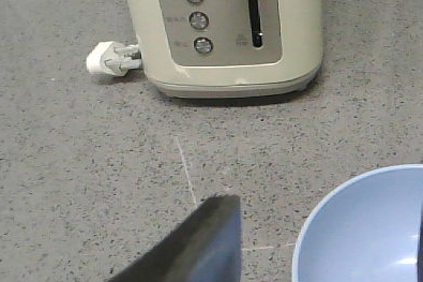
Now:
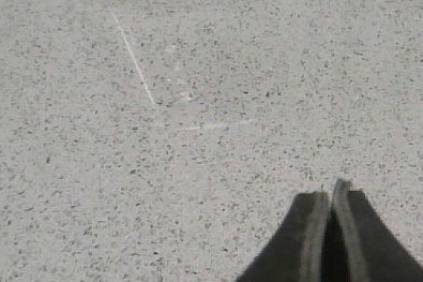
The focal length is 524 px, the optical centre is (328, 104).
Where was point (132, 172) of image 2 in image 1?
out of view
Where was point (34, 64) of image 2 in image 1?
[106, 181]
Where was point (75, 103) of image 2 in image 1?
[140, 217]
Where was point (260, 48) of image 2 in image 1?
[311, 170]
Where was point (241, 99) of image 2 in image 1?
[292, 217]
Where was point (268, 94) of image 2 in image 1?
hidden
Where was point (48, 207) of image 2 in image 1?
out of view
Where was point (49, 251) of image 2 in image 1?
out of view
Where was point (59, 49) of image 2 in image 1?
[130, 168]
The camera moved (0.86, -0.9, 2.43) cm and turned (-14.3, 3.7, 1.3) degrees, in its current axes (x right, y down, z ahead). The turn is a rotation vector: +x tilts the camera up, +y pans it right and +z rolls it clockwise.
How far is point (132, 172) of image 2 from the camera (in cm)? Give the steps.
In image 1: out of view, so can't triangulate
Estimated depth ~ 28.8 cm
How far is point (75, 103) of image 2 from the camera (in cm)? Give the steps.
In image 1: (140, 217)
Lens distortion: small
With the camera's turn undone = (140, 217) rotated by (14.3, -3.7, -1.3) degrees = (107, 90)
Shift in x = 107 - 75 = 32 px
Pixels from centre = 107 - 328 = -221 px
Depth = (focal length * move right - pixels from centre * move ahead) / shift = (524 * 0.86 - (-221) * 2.43) / 32 = (450.64 - (-537.03)) / 32 = 987.67 / 32 = 30.9 cm
